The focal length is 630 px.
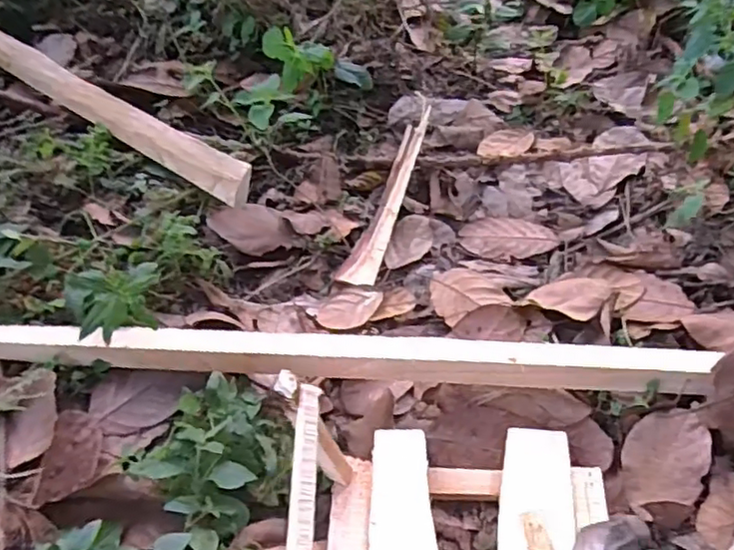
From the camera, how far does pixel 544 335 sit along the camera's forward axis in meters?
0.706

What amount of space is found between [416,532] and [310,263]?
13.62 inches

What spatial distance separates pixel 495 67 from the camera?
102.6 cm

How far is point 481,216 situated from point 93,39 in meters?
0.732

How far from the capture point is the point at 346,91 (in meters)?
0.927

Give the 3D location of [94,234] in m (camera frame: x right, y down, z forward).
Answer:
(-0.322, -0.049, 0.753)

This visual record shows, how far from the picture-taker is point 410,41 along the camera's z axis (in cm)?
106.1

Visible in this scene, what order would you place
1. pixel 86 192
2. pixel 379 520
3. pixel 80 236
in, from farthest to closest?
pixel 86 192 → pixel 80 236 → pixel 379 520

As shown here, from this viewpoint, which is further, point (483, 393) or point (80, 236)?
point (80, 236)

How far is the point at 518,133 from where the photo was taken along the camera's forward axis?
36.73 inches

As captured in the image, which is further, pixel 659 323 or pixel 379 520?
pixel 659 323

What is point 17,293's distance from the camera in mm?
710

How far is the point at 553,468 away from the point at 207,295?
0.423 m

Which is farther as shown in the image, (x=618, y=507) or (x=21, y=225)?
(x=21, y=225)

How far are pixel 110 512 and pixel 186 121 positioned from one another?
0.571m

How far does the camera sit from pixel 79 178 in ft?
2.750

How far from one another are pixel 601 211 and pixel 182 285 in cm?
54.4

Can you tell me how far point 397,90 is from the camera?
998 millimetres

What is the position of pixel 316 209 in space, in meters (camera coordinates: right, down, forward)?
(-0.066, -0.087, 0.823)

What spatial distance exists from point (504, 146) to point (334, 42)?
0.298m

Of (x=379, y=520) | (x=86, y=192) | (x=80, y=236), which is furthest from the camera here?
(x=86, y=192)

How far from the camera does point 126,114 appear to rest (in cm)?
88.7

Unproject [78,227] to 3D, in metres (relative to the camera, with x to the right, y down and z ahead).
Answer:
(-0.348, -0.058, 0.768)
